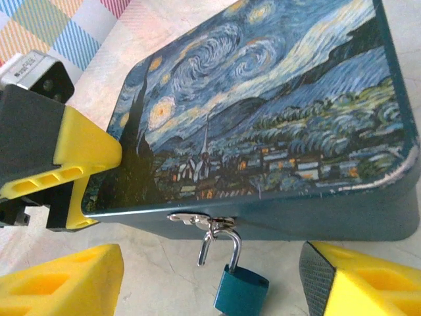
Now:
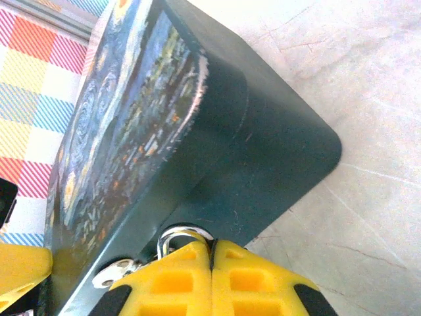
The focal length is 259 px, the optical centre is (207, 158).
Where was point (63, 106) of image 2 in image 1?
[88, 40]
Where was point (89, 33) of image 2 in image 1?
out of view
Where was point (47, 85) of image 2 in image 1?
[80, 13]
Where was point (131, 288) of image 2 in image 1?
on the gripper
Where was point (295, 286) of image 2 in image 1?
on the gripper
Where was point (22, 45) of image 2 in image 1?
out of view
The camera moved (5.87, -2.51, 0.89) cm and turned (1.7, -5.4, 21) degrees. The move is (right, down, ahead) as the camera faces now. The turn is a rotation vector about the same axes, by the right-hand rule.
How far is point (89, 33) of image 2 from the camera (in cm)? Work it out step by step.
Match in image 1: out of view, so can't triangulate
Depth ≈ 72.3 cm
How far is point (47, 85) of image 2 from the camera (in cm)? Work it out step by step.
Match in image 1: (80, 13)
Lens distortion: small
Without the rotation = (80, 13) rotated by (-1.7, 5.4, -21) degrees = (71, 77)
Disparity in x = 71 - 47 = 24 px
Pixels from centre = 71 - 207 = -136 px
Depth = (focal length × move right - pixels from centre × move ahead) / disparity = (259 × 5.87 - (-136) × 0.89) / 24 = (1520.33 - (-121.04)) / 24 = 1641.37 / 24 = 68.4 cm
